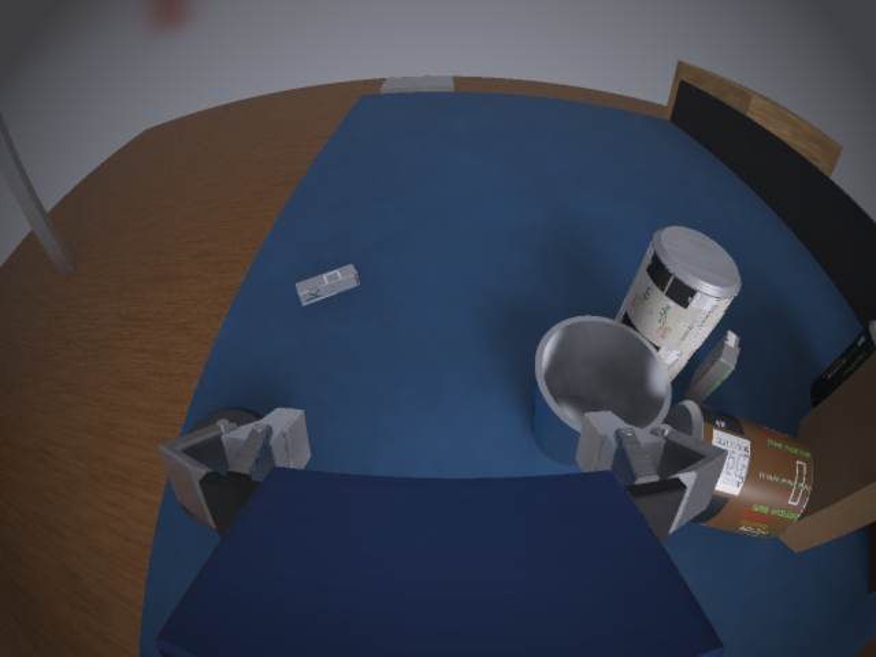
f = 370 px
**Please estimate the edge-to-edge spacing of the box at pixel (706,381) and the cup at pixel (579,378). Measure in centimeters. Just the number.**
6.9

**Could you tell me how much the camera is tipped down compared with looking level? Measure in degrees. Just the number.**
50

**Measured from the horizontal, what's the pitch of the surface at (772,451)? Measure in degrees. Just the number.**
4

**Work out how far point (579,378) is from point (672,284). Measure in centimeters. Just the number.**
9.6

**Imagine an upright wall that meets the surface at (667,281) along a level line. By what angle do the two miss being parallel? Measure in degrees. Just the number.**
0

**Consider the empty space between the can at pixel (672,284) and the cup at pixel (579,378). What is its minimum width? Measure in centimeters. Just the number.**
0.8

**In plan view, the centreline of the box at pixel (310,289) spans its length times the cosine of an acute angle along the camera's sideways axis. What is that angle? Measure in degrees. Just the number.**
27

